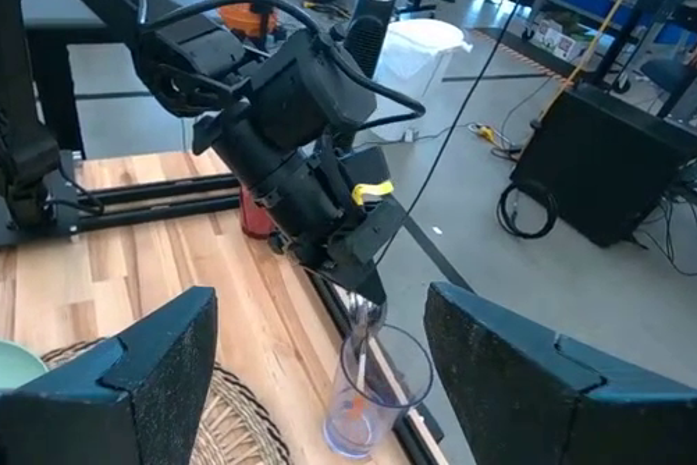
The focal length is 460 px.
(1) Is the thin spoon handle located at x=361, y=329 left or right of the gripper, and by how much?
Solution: Around 0.063m right.
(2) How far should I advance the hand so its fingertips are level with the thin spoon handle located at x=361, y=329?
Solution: 0.278m along the approach axis.
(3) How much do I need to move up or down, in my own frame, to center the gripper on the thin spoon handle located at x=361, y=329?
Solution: Moving 0.200m down aligns it.
